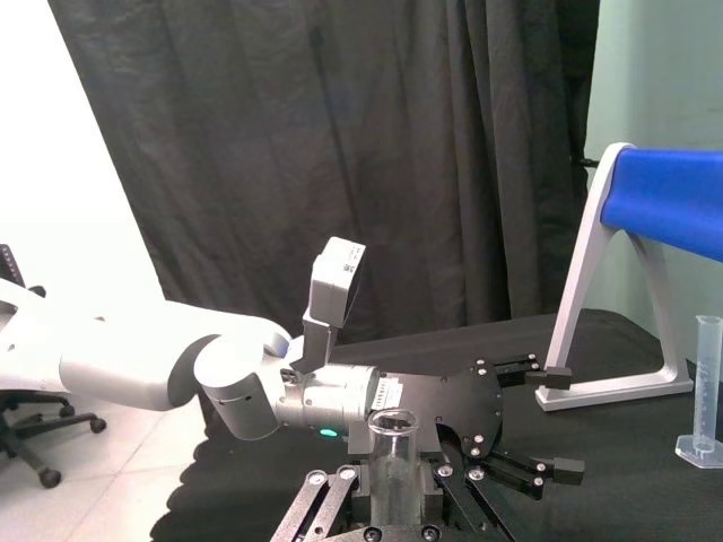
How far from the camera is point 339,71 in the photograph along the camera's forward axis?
3.502ft

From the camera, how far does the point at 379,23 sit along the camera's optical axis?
3.342ft

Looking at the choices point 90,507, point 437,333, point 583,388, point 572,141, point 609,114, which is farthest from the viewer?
point 90,507

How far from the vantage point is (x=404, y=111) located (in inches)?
41.83

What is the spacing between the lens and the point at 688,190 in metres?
0.321

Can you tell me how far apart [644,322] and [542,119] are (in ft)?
2.166

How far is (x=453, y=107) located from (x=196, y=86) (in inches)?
26.41

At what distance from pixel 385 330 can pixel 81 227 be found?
5.772 feet

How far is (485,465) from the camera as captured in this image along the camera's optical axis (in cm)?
29.3

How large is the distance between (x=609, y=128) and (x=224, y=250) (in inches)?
42.04

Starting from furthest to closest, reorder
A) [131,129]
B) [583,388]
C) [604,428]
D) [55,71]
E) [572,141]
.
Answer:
1. [55,71]
2. [131,129]
3. [572,141]
4. [583,388]
5. [604,428]

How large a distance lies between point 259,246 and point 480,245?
62.0cm

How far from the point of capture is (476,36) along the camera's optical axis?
0.826m

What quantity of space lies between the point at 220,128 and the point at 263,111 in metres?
0.130

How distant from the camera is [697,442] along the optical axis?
397mm

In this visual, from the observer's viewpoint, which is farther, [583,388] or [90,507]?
[90,507]

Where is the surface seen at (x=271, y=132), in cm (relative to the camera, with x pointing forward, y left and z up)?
(114.0, 24.2, 37.4)

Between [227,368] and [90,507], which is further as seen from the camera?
[90,507]

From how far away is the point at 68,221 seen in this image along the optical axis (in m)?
2.169

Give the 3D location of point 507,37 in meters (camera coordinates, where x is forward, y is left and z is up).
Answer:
(0.736, -0.236, 0.401)

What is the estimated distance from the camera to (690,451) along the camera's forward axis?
1.307ft

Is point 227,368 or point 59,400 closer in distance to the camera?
point 227,368

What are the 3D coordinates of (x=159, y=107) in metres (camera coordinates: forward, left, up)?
(1.171, 0.546, 0.452)
